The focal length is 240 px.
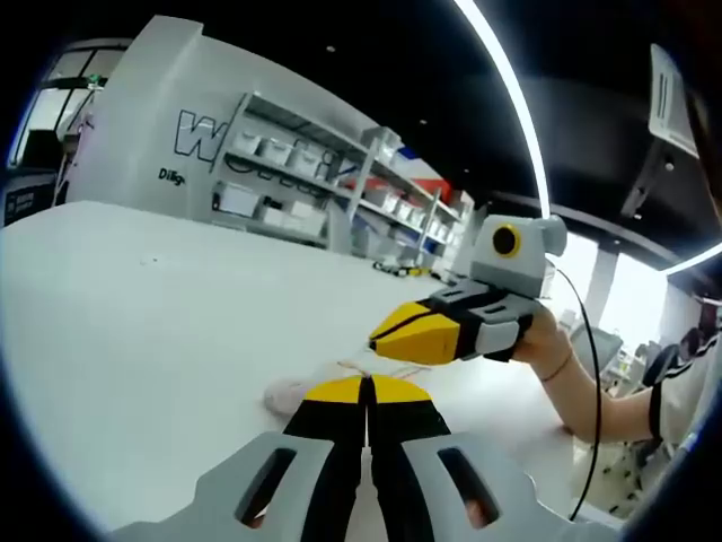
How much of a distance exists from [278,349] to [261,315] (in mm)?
85

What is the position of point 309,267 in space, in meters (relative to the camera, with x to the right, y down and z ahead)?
(-0.176, -0.014, 0.748)

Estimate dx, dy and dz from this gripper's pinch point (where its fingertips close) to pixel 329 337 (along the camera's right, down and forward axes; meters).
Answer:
(-0.048, 0.043, 0.207)

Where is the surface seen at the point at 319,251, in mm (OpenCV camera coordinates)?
(-225, -100, 1176)

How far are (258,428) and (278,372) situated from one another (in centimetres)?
7.8

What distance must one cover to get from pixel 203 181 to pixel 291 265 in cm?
134.4

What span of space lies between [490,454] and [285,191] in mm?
3115

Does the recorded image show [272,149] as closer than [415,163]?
Yes

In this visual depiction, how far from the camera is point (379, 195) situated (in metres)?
3.03

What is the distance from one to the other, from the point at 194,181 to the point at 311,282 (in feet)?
4.25

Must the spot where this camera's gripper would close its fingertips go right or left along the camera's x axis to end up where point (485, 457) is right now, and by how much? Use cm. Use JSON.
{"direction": "right", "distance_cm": 3.6}

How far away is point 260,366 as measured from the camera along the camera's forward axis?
208 mm

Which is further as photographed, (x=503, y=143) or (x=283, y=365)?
(x=503, y=143)

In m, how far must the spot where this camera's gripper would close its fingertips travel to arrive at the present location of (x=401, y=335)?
0.04

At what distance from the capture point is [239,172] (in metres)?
2.32

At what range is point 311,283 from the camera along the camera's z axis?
56.7 centimetres

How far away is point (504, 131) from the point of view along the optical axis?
8.140ft

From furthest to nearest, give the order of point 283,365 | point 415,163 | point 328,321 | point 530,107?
point 415,163 → point 530,107 → point 328,321 → point 283,365

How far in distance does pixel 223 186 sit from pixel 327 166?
1540mm

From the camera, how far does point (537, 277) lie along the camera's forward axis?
0.581 ft

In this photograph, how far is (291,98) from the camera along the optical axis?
7.716 ft

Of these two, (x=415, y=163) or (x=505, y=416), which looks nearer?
(x=505, y=416)

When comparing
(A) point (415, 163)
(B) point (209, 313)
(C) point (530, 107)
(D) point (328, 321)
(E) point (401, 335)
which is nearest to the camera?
(E) point (401, 335)

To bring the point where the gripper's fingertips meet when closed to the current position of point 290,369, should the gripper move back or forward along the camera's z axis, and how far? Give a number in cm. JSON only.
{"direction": "forward", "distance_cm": 9.9}

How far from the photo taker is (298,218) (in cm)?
249.4

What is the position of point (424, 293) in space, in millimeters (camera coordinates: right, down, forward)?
(254, 92, 1003)

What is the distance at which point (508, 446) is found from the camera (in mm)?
172
